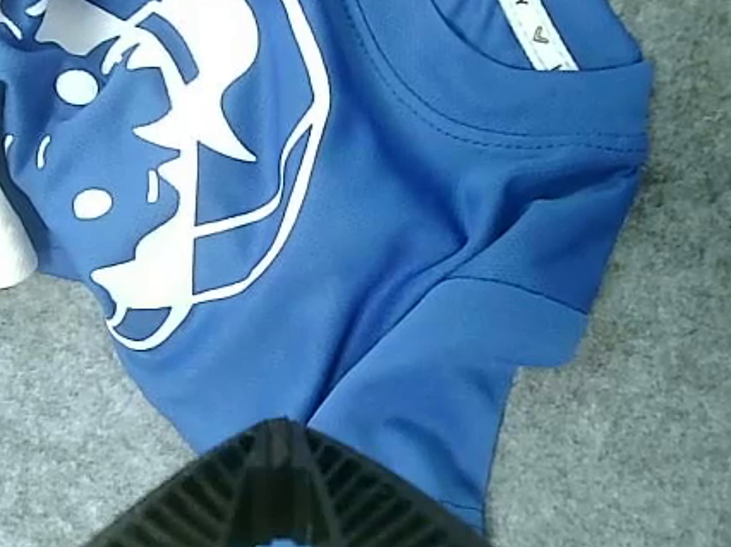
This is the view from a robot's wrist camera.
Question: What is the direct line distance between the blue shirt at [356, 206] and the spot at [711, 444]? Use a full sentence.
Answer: The distance from the blue shirt at [356, 206] to the spot at [711, 444] is 13.2 cm.

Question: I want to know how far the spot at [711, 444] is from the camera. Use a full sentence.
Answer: The spot at [711, 444] sits 24.0 cm from the camera.

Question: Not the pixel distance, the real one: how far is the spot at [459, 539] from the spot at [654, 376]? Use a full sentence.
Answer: The Euclidean distance from the spot at [459, 539] to the spot at [654, 376] measures 16.1 cm.

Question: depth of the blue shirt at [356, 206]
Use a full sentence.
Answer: Seen from the camera, the blue shirt at [356, 206] lies at a depth of 21.7 cm.

